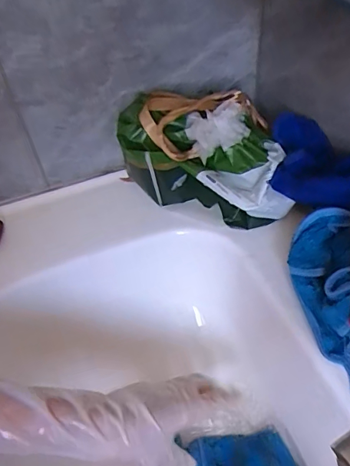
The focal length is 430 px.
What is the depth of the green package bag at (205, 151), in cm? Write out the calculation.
Endpoints: (122, 154), (284, 154)
Actual span ≈ 17.5 cm
Span in the image = 284 - 122 = 162 px
Depth = focal length × actual span / span in the image = 430 × 17.5 / 162 = 46.5 cm
